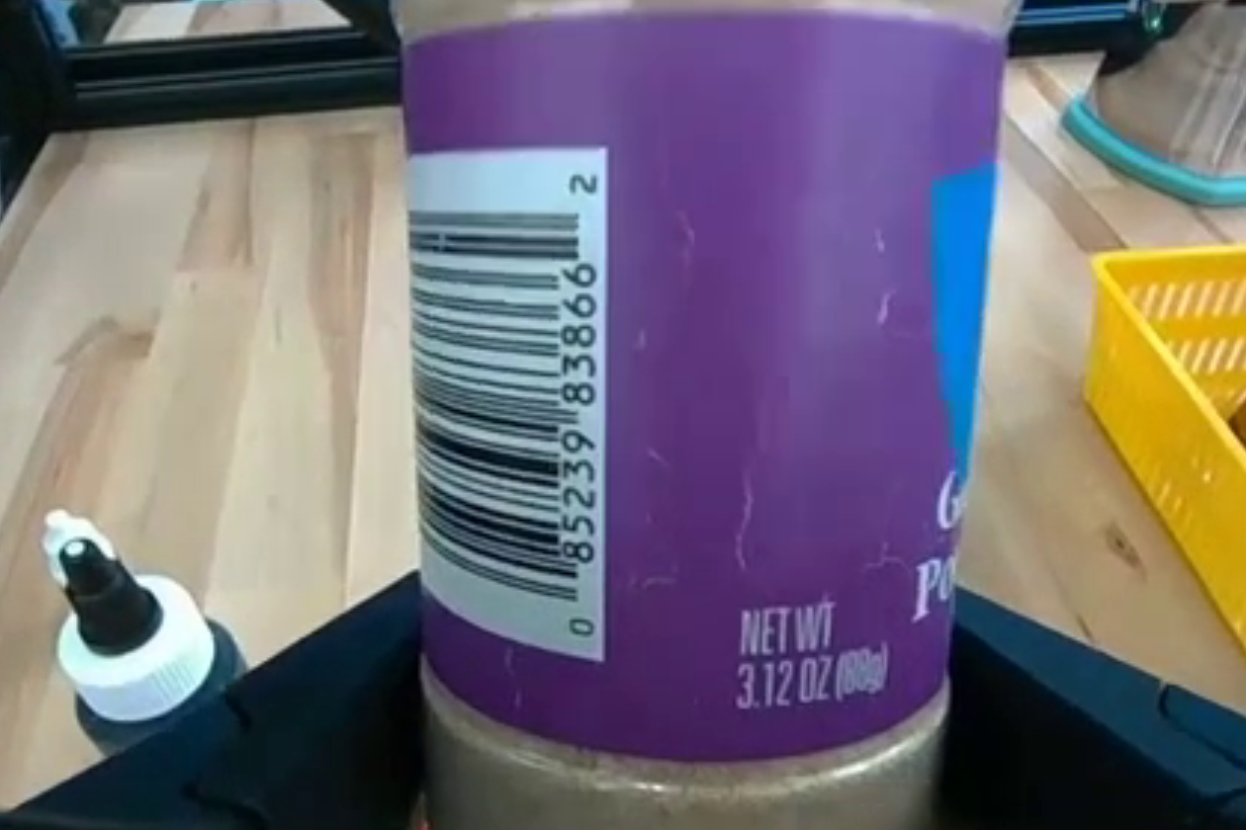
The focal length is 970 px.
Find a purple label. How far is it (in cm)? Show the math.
Position in the image: (701, 179)
Opposite edges: (703, 16), (703, 760)
Size in pixels = 760 - 16 = 744 px
Actual size ≈ 4.8 cm
Distance from the camera = focal length · actual size / size in pixels = 970 · 4.8 / 744 = 6.3 cm
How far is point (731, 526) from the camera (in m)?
0.064
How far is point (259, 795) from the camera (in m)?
0.060
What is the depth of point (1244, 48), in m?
0.439
